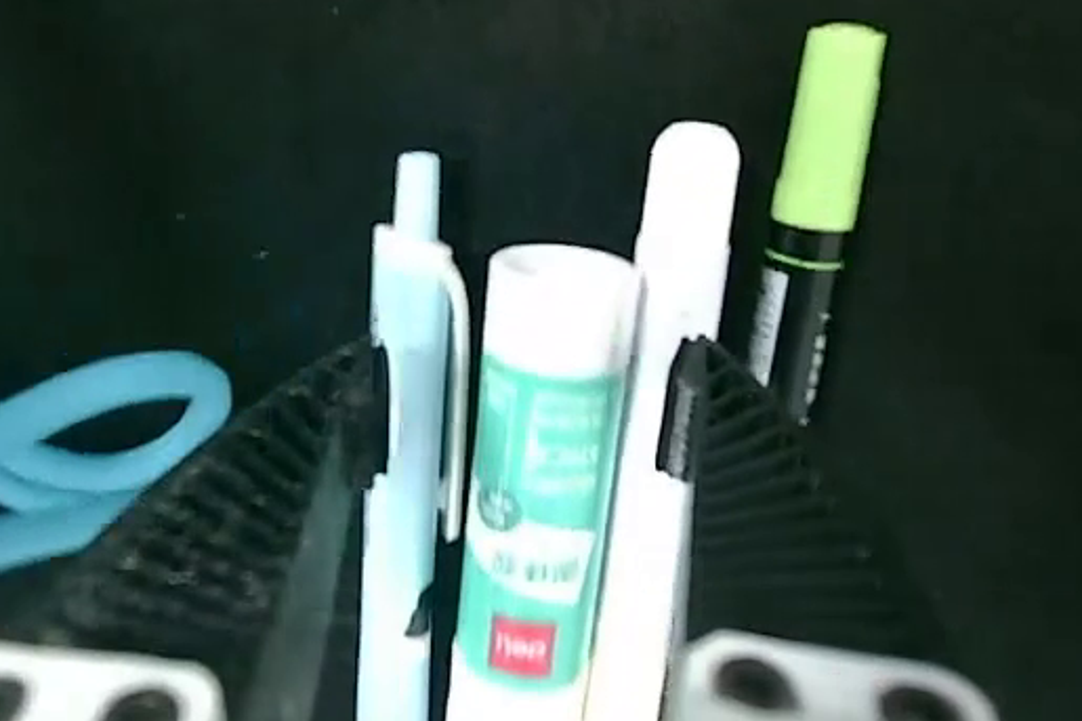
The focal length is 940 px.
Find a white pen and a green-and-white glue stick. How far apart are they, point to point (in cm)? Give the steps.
White pen: pixel (408, 423), depth: about 13.1 cm
Green-and-white glue stick: pixel (545, 465), depth: about 12.8 cm
Gap across the image: about 1.9 cm
Depth gap = 13.1 - 12.8 = 0.3 cm
Total distance = sqrt(gap across the image^2 + depth gap^2) = sqrt(1.9^2 + 0.3^2) = 1.9 cm
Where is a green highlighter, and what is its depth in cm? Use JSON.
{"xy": [822, 192], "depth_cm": 13.2}
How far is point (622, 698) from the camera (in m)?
0.140
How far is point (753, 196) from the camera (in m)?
0.137
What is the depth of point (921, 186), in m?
0.136
